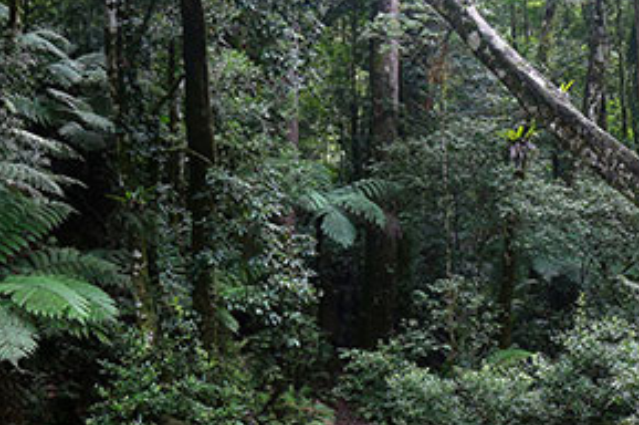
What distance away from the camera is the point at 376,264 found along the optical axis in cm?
1135

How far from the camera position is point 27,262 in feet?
23.2

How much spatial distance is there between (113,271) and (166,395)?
1.28m

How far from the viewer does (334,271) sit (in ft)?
47.1

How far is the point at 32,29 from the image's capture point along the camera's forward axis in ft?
36.7

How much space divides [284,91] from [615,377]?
15.8ft

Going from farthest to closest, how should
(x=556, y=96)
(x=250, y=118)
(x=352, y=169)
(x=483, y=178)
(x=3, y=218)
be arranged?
(x=352, y=169), (x=483, y=178), (x=250, y=118), (x=3, y=218), (x=556, y=96)

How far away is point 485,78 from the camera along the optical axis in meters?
12.5

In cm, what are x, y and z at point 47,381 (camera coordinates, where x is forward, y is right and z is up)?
(744, -260, -166)

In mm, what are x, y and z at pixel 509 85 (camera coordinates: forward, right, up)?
(5212, 1374, 913)

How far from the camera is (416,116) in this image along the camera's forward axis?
13.2 m

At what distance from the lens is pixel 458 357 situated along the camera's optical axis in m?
9.26

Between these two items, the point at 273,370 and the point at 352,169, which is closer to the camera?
the point at 273,370

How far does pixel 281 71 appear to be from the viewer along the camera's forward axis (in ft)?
23.9

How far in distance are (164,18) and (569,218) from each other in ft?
18.0

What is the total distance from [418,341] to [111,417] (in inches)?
185

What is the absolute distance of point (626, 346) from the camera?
18.7 ft

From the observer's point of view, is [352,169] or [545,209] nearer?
[545,209]

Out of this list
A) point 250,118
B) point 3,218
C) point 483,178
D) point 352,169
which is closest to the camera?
point 3,218

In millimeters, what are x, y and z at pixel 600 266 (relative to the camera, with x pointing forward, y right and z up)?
(9343, 3730, -713)

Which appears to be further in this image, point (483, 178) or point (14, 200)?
point (483, 178)

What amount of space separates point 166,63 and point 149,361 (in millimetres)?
4700

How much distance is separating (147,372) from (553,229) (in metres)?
5.57
